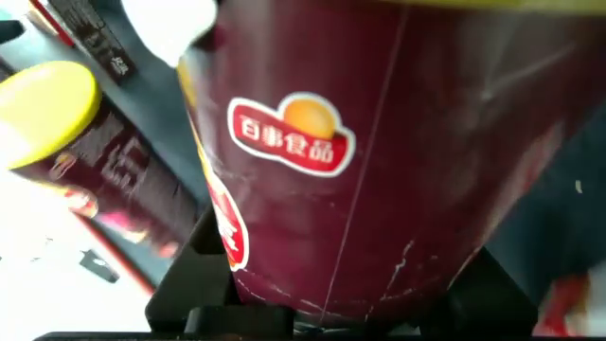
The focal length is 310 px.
### Distance from the point at x=167, y=142 to the point at x=124, y=84 (centimeters)? Round it.
~17 cm

### From the camera's point of view, is the point at x=51, y=37 more than 100 cm away?
No

### Check if the point at x=180, y=109 is closer to camera than the point at x=193, y=158.
No

